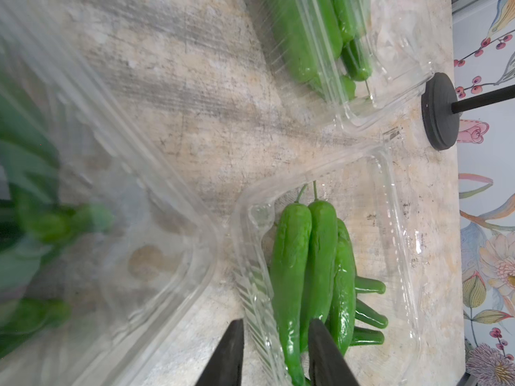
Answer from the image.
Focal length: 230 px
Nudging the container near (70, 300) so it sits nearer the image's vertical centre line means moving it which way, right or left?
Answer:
right
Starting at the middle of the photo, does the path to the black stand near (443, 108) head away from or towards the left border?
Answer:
away from
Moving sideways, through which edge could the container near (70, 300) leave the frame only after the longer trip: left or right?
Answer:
right
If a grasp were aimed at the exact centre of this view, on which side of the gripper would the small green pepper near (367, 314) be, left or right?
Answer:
right
